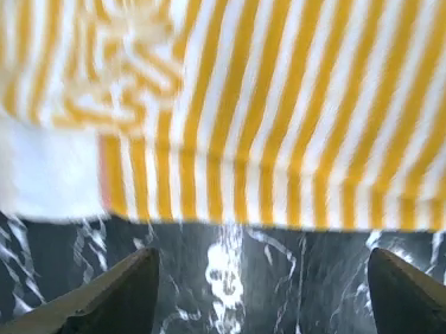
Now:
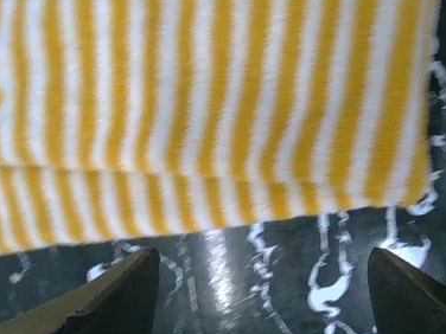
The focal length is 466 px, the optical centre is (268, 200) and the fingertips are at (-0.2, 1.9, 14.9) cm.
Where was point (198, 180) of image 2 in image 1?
[339, 185]
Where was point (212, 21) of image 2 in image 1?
[388, 53]
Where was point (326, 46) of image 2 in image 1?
out of view
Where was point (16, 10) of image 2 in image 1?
[213, 15]
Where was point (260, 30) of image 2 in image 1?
[429, 68]
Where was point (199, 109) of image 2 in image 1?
[358, 126]
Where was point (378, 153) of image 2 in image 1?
out of view
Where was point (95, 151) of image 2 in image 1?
[254, 146]
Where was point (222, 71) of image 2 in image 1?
[386, 97]
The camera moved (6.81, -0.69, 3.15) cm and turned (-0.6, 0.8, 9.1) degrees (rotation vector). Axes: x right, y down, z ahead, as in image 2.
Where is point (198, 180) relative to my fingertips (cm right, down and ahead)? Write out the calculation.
Same point in image 1: (339, 185)
Lens distortion: small
With the camera's turn undone = (339, 185) rotated by (0.6, -0.8, -9.1) degrees = (329, 170)
Disparity in x = 329 - 198 = 131 px
Pixels from centre = 329 - 268 = 61 px
Depth = (focal length · move right - pixels from centre · move ahead) / disparity = (466 · 6.81 - 61 · 3.15) / 131 = (3173.46 - 192.15) / 131 = 2981.31 / 131 = 22.8 cm
Right of the camera = (x - centre x) · depth / focal length = (198 - 268) · 22.8 / 466 = -3.4 cm
Down from the camera = (y - centre y) · depth / focal length = (180 - 200) · 22.8 / 466 = -1.0 cm
Offset = (right, down, depth) - fingertips = (-3.4, -1.0, 22.8) - (-0.2, 1.9, 14.9) = (-3.2, -2.9, 7.9) cm
Between the fingers? no
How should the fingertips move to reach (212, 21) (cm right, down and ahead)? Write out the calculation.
Same point in image 1: (388, 53)
Lens distortion: small
With the camera's turn undone = (388, 53) rotated by (0.6, -0.8, -9.1) degrees = (356, 31)
Disparity in x = 356 - 212 = 144 px
Pixels from centre = 356 - 268 = 88 px
Depth = (focal length · move right - pixels from centre · move ahead) / disparity = (466 · 6.81 - 88 · 3.15) / 144 = (3173.46 - 277.2) / 144 = 2896.26 / 144 = 20.1 cm
Right of the camera = (x - centre x) · depth / focal length = (212 - 268) · 20.1 / 466 = -2.4 cm
Down from the camera = (y - centre y) · depth / focal length = (21 - 200) · 20.1 / 466 = -7.7 cm
Offset = (right, down, depth) - fingertips = (-2.4, -7.7, 20.1) - (-0.2, 1.9, 14.9) = (-2.2, -9.6, 5.2) cm
Between the fingers? no
